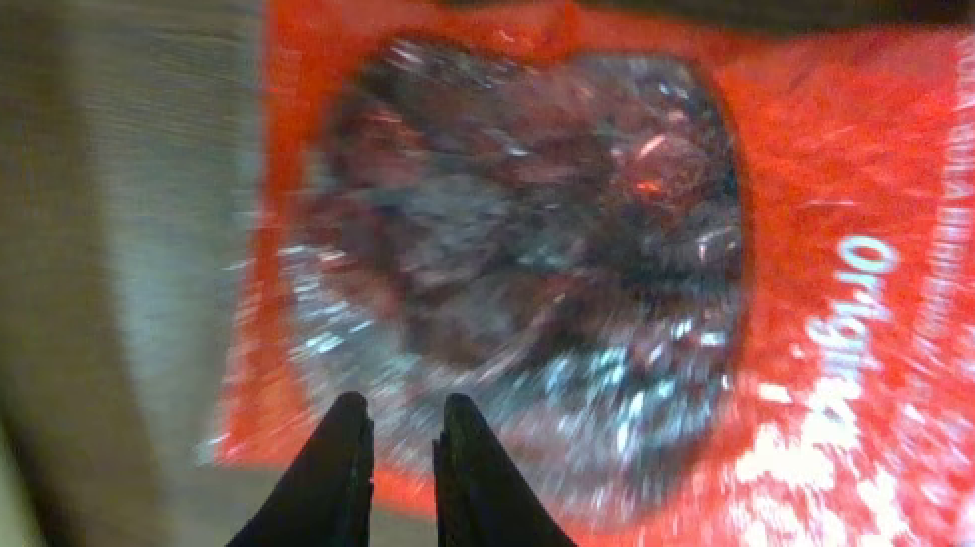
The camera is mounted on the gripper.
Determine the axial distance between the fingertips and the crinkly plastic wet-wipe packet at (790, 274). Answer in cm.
0.7 cm
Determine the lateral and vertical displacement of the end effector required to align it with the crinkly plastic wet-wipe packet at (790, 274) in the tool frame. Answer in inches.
right: 2.2 in and up: 0.9 in
